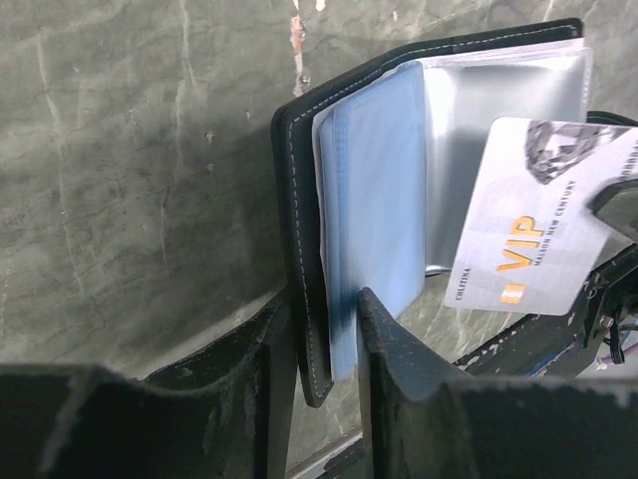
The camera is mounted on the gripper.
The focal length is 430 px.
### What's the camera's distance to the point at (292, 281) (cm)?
~12.2 centimeters.

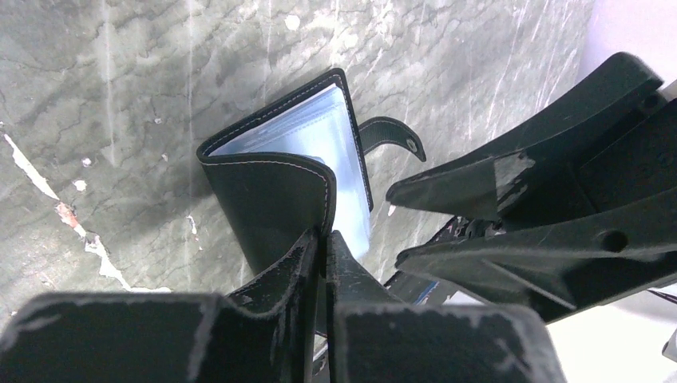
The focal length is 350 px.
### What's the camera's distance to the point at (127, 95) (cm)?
~12.5 centimeters.

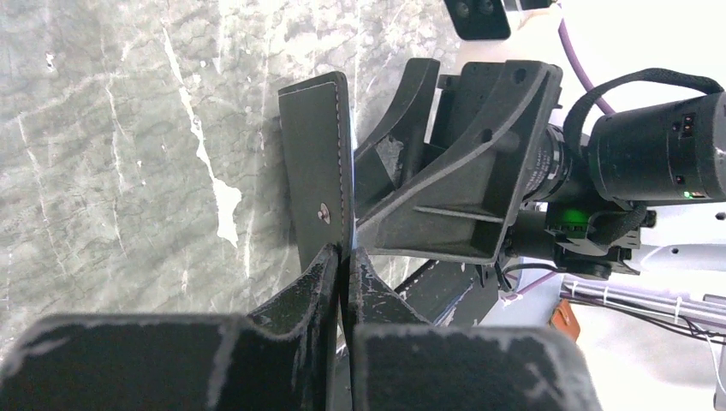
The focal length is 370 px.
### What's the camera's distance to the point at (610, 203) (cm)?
~26.4 centimeters.

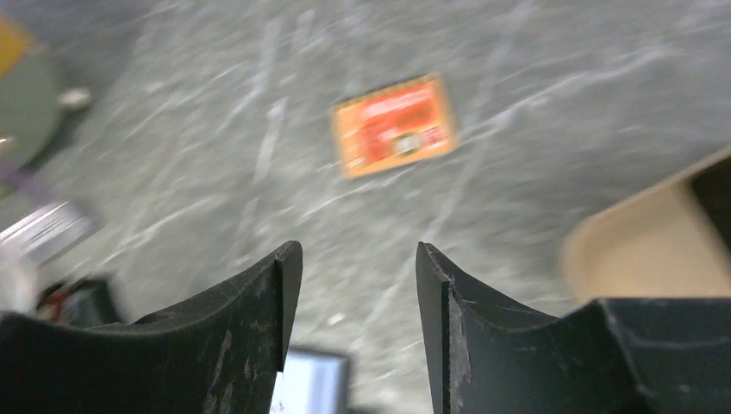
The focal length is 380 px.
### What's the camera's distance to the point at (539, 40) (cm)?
~35.4 centimeters.

